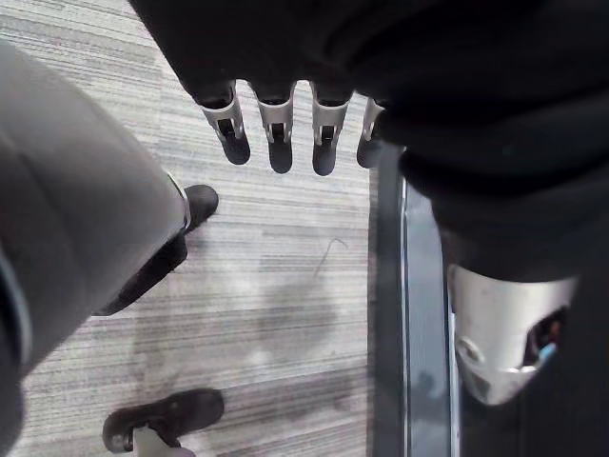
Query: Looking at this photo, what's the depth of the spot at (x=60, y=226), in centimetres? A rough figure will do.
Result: 10 cm, roughly.
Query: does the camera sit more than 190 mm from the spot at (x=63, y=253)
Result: No
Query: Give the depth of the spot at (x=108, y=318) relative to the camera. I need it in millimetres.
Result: 445 mm or so.
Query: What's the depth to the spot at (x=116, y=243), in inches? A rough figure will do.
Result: Depth: 5 in.
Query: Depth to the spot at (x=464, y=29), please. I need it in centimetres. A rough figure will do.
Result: Depth: 4 cm.
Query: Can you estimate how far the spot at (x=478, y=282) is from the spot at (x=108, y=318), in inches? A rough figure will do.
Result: I'd say 21 in.
